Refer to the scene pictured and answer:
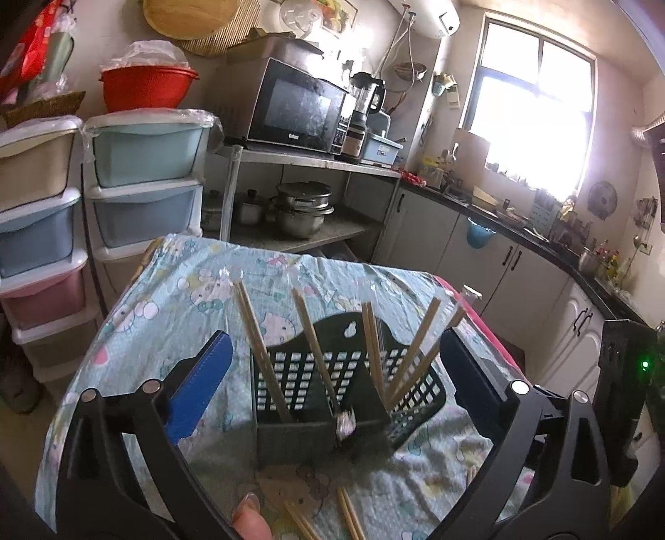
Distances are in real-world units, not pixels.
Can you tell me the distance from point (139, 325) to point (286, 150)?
2.195 ft

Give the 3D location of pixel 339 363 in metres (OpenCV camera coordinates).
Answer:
(0.008, 0.096, 0.238)

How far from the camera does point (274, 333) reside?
1.243 ft

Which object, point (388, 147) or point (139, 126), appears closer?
point (139, 126)

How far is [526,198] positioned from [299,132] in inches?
68.07

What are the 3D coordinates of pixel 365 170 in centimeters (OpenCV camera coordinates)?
(15.5, -43.5, 111.9)

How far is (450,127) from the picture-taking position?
5.492 ft

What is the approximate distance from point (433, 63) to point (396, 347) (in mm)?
2021

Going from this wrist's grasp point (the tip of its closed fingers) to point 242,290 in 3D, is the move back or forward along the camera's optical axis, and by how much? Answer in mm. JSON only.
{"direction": "forward", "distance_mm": 59}

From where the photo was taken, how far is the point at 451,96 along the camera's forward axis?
5.136 feet

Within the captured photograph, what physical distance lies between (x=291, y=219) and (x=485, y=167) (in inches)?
63.48

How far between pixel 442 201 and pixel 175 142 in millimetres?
1389

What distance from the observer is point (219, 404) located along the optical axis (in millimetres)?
247

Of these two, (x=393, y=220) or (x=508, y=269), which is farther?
(x=393, y=220)

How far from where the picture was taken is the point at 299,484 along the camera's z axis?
0.188 metres

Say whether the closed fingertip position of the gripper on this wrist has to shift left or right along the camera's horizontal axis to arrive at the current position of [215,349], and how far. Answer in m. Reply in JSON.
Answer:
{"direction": "left", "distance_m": 0.046}

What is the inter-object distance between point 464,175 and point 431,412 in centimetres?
191.0

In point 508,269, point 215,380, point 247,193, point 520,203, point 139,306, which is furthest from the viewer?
point 520,203

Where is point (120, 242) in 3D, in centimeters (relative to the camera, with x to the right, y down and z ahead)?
(-53.7, -5.7, 48.6)

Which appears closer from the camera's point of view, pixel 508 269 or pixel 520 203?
pixel 508 269

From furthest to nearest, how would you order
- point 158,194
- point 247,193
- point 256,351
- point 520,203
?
point 520,203 → point 247,193 → point 158,194 → point 256,351

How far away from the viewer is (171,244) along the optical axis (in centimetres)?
48.3

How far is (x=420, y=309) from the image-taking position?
0.549 m

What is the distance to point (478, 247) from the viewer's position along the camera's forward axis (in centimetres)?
130.3

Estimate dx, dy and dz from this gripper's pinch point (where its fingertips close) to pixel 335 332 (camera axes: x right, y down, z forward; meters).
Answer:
(0.003, 0.024, 0.088)

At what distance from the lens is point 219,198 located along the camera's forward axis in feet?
3.081

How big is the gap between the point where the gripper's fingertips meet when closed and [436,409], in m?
0.164
